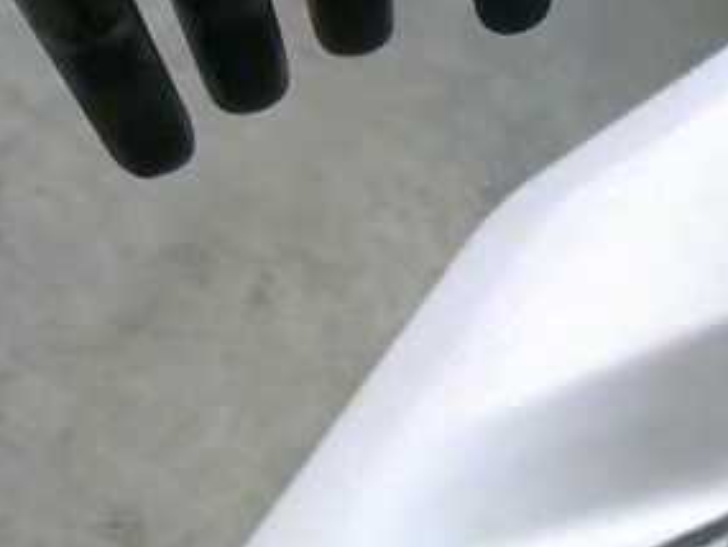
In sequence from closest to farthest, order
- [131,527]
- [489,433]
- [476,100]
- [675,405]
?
[675,405] → [489,433] → [131,527] → [476,100]

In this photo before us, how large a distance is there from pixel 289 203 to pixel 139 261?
0.137m

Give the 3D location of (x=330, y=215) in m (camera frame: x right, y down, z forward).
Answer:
(-0.025, -0.046, 0.851)

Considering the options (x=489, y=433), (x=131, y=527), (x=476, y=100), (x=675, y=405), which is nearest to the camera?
(x=675, y=405)

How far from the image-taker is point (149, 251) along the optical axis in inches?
30.08

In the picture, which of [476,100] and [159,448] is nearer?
[159,448]

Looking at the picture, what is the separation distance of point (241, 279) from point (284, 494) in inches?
6.58

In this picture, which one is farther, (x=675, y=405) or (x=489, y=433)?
(x=489, y=433)

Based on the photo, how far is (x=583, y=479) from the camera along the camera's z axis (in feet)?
1.184

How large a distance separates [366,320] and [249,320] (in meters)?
0.102

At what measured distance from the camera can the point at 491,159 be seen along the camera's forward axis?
961 millimetres

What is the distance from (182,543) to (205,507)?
0.030 metres

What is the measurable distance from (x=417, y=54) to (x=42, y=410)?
0.474 metres

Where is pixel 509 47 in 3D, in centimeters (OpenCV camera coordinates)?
(14.8, -22.6, 102.2)

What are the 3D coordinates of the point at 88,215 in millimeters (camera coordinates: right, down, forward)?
(-190, -38, 752)

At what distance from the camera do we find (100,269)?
74.2 centimetres

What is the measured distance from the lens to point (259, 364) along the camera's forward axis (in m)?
0.773

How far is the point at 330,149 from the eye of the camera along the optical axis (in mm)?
873

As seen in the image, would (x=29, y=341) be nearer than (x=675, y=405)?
No

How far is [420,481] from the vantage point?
1.679 ft

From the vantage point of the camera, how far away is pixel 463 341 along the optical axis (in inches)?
25.53

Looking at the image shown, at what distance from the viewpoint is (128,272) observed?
2.465ft

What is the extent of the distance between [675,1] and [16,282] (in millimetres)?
841
